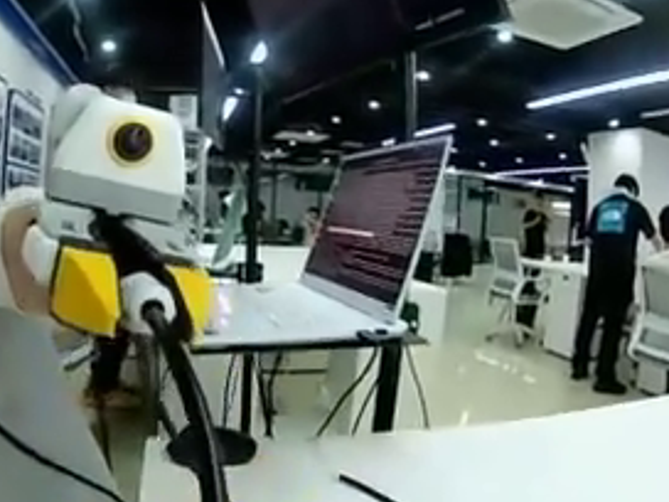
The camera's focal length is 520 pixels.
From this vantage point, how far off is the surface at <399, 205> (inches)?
27.5 in
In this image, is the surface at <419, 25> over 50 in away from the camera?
no
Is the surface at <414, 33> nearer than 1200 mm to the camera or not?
yes
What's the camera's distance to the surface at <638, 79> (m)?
4.341 m
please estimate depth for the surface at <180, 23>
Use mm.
3811 mm
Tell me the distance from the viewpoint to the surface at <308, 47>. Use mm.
825 mm
